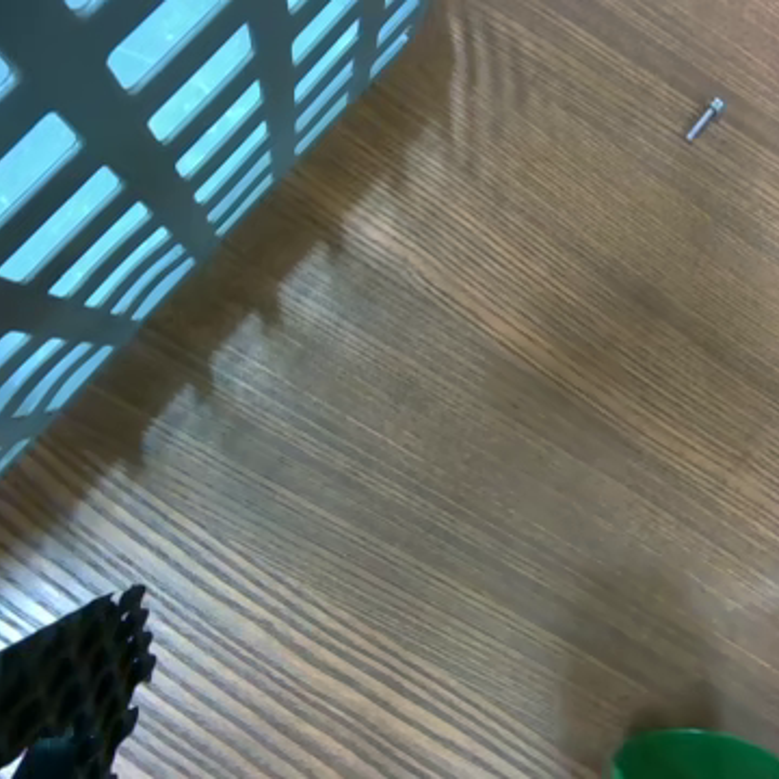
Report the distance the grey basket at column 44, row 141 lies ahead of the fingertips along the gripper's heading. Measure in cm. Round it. ~3 cm
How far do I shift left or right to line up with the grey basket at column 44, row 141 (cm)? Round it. Left: 6 cm
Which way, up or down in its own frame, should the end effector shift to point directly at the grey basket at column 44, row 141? Up
